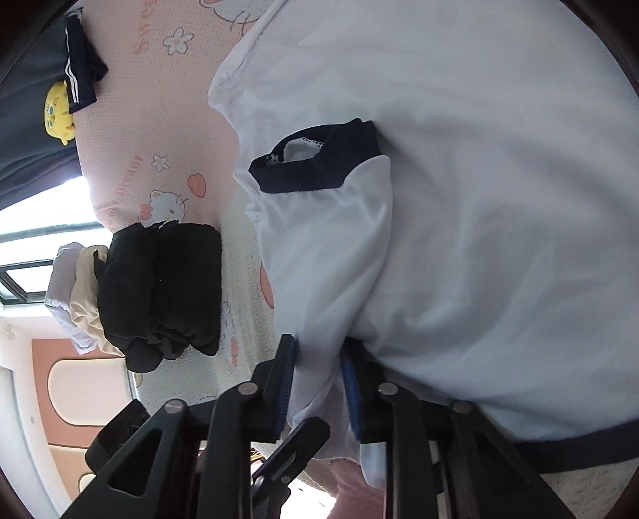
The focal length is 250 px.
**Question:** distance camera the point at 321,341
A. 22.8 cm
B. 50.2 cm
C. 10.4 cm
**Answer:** C

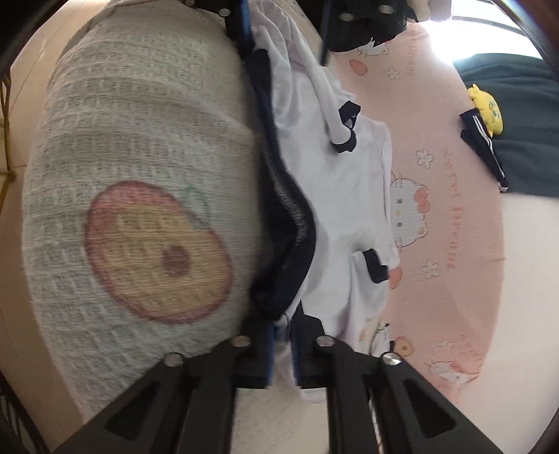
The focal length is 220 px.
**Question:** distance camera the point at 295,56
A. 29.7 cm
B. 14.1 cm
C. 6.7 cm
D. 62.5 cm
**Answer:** B

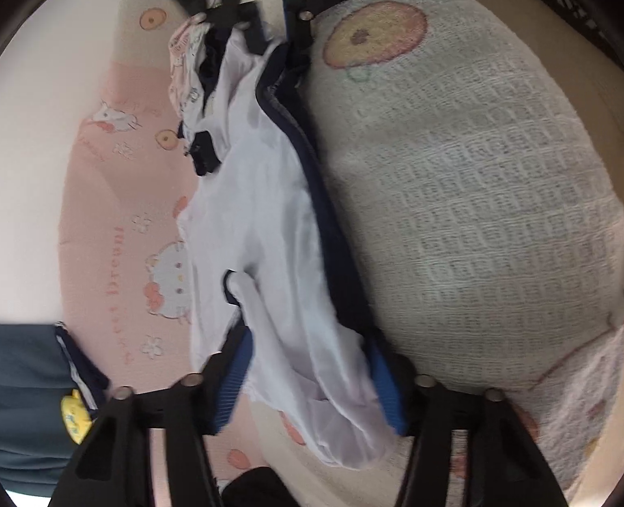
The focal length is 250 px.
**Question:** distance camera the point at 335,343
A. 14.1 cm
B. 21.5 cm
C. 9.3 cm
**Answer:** C

